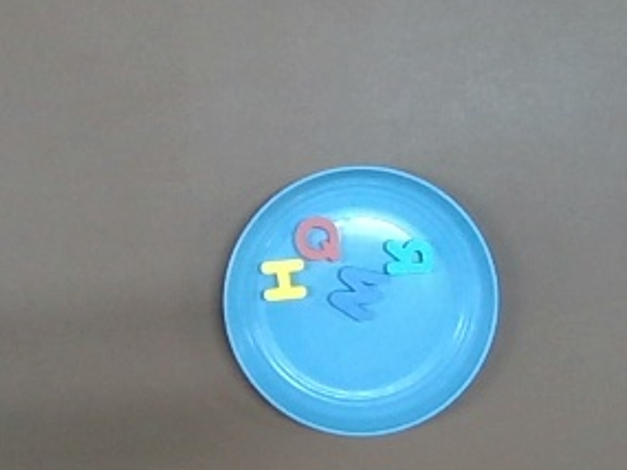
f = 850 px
1. Range to the surface at (262,400)?
Around 64.0 cm.
2. What's the z-distance of the surface at (566,163) from the camera?
Depth: 62.8 cm.
3. Work out how far the surface at (102,242) is from the camera's viewpoint.
About 63.3 cm from the camera.
4. Along the viewing direction, how far away is the surface at (553,49)?
I'd estimate 62.3 cm.
